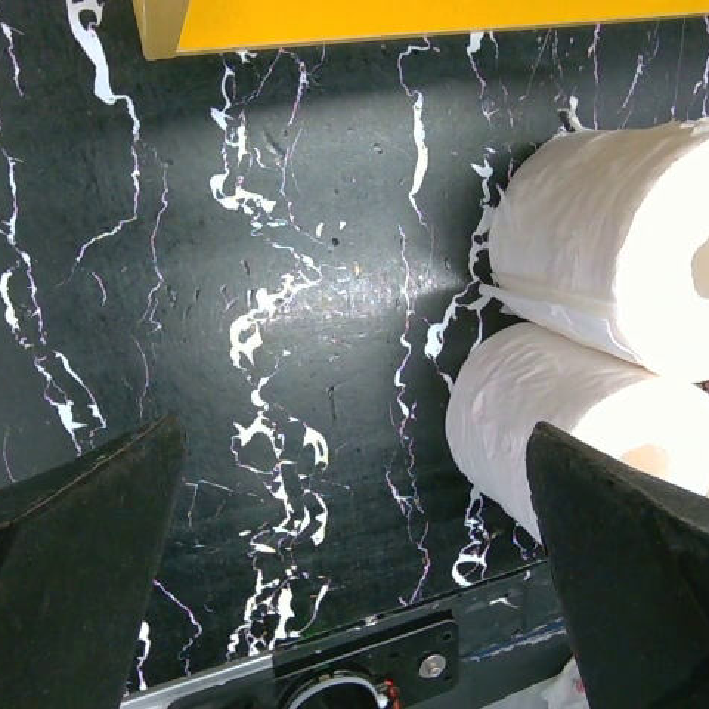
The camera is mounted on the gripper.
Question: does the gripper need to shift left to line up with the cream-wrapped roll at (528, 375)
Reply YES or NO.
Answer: NO.

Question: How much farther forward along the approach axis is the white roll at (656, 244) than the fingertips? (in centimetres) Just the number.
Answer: 10.1

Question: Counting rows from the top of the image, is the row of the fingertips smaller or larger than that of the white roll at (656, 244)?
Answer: Larger.

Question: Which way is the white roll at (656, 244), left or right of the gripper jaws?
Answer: right

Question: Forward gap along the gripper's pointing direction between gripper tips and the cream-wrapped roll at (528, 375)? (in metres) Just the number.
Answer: 0.100

